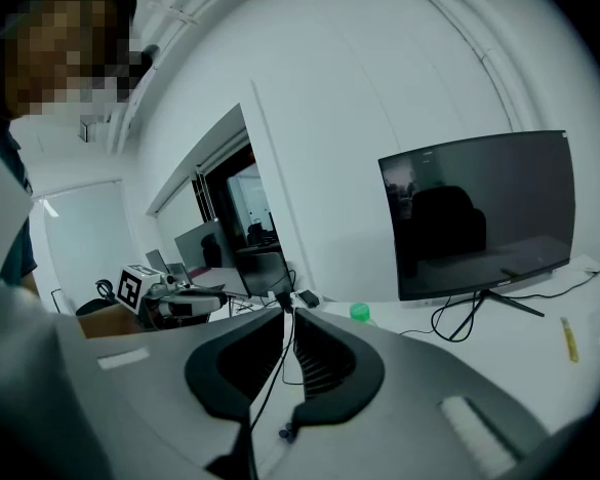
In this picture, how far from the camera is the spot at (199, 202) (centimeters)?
117.2 cm.
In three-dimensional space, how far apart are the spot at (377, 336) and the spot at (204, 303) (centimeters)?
24.8 cm.
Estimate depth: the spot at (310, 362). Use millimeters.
88 mm.
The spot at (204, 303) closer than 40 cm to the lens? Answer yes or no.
Yes.
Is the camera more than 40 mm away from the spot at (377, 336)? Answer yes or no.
Yes.
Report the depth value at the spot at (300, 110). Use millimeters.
528 mm.
